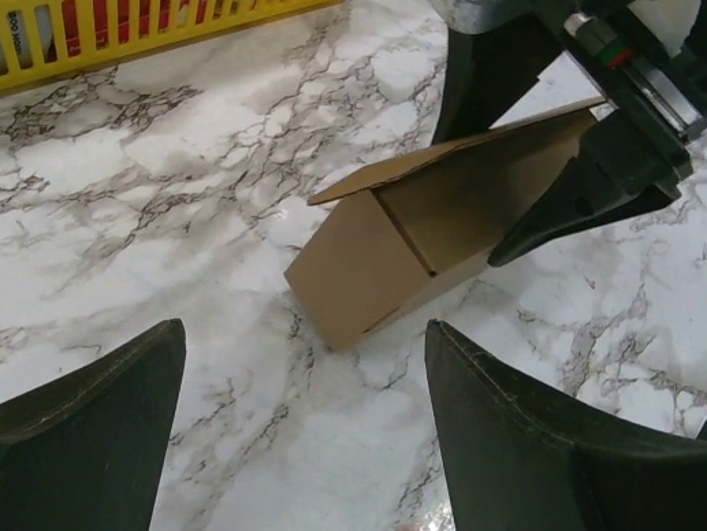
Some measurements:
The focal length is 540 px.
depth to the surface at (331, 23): 45cm
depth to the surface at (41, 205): 28cm
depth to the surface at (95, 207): 29cm
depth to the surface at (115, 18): 31cm
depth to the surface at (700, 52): 16cm
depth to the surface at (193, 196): 31cm
